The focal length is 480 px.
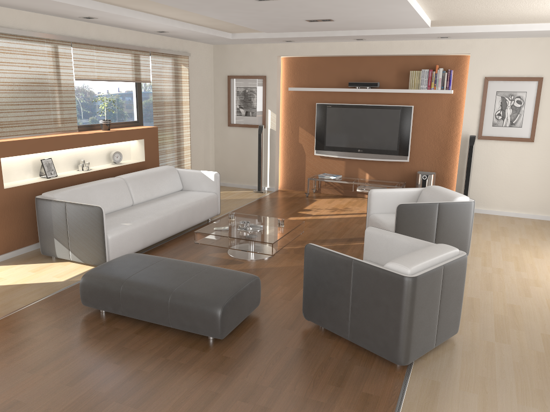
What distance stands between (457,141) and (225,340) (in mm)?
5422

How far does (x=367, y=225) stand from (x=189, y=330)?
2.86 meters

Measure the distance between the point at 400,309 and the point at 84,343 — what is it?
2181 mm

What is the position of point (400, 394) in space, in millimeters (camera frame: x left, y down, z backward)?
(-753, 1125, -2847)

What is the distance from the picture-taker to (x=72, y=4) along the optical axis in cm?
451

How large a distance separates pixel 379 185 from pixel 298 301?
12.9 feet

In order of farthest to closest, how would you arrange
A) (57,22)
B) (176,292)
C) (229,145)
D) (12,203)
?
(229,145) → (57,22) → (12,203) → (176,292)

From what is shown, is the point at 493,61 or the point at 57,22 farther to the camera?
the point at 493,61

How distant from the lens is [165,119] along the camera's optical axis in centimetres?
732

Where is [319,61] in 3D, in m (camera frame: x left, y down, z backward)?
(-0.75, -2.40, -7.94)

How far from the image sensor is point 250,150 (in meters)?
8.52

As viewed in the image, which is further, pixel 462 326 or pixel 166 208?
pixel 166 208

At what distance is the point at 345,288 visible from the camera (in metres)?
3.29

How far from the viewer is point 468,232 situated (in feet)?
16.6

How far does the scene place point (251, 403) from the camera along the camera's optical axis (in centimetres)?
274

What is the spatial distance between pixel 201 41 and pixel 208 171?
2.56 metres

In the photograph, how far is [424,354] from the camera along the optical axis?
126 inches

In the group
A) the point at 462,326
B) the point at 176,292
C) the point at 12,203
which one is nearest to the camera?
the point at 176,292

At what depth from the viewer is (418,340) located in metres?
3.08

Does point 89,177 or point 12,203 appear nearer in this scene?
point 12,203

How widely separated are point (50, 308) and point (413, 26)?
486 cm

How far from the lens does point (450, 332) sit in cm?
339

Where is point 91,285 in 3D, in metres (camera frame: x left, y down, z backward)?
(1.42, 0.61, -3.68)
